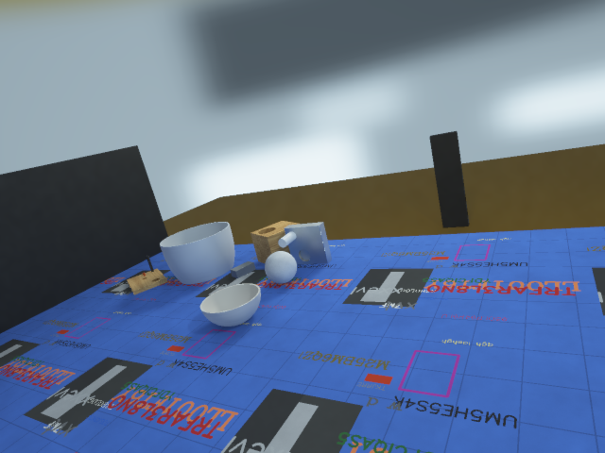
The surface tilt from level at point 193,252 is 88°.
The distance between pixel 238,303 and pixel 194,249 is 22 cm.
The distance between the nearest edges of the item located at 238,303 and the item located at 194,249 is 19 cm.
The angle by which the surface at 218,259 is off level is 80°.
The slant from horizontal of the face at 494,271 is 0°.
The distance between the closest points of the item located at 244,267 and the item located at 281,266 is 10 cm.
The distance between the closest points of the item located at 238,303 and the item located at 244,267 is 16 cm.
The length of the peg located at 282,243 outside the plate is 5 cm.
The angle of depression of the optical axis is 15°.
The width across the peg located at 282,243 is 2 cm.
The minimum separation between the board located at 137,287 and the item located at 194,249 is 3 cm.
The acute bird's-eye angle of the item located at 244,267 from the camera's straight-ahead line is 54°.
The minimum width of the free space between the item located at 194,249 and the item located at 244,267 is 3 cm.
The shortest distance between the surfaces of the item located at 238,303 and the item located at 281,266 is 6 cm.
